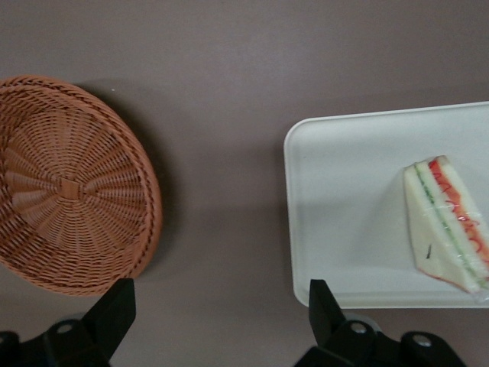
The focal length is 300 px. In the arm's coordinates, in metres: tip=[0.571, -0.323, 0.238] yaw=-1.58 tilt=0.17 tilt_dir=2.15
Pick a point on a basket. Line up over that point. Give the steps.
Basket: at (69, 183)
Spot straight below the gripper: (261, 181)
Gap right in the image: about -0.264 m
Gap up in the image: about -0.005 m
Image right, in the arm's axes = (cos(yaw), sin(yaw)) = (cos(-1.58), sin(-1.58)) = (-0.009, -1.000)
Image up, in the arm's axes = (-sin(yaw), cos(yaw)) = (1.000, -0.009)
Move = gap right * image right + gap up * image up = -0.264 * (-0.009, -1.000) + (-0.005) * (1.000, -0.009) = (-0.003, 0.264) m
Target = tip + move = (0.571, -0.323) + (-0.003, 0.264) = (0.568, -0.059) m
Length of the move = sqrt((-0.003)^2 + 0.264^2) = 0.264 m
Already lined up (within 0.02 m)? 0.264 >= 0.02, so no
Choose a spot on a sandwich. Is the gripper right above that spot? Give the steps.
Sandwich: at (447, 222)
Spot straight below the gripper: (261, 181)
Gap right in the image: about 0.203 m
Gap up in the image: about -0.024 m
Image right, in the arm's axes = (cos(yaw), sin(yaw)) = (cos(-1.58), sin(-1.58)) = (-0.009, -1.000)
Image up, in the arm's axes = (-sin(yaw), cos(yaw)) = (1.000, -0.009)
Move = gap right * image right + gap up * image up = 0.203 * (-0.009, -1.000) + (-0.024) * (1.000, -0.009) = (-0.026, -0.203) m
Target = tip + move = (0.571, -0.323) + (-0.026, -0.203) = (0.545, -0.526) m
Length of the move = sqrt((-0.026)^2 + (-0.203)^2) = 0.205 m
Lined up (within 0.02 m)? 0.205 >= 0.02, so no
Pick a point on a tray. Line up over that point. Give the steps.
Tray: at (344, 214)
Spot straight below the gripper: (261, 181)
Gap right in the image: about 0.108 m
Gap up in the image: about -0.041 m
Image right, in the arm's axes = (cos(yaw), sin(yaw)) = (cos(-1.58), sin(-1.58)) = (-0.009, -1.000)
Image up, in the arm's axes = (-sin(yaw), cos(yaw)) = (1.000, -0.009)
Move = gap right * image right + gap up * image up = 0.108 * (-0.009, -1.000) + (-0.041) * (1.000, -0.009) = (-0.042, -0.108) m
Target = tip + move = (0.571, -0.323) + (-0.042, -0.108) = (0.529, -0.431) m
Length of the move = sqrt((-0.042)^2 + (-0.108)^2) = 0.116 m
Already lined up (within 0.02 m)? 0.116 >= 0.02, so no
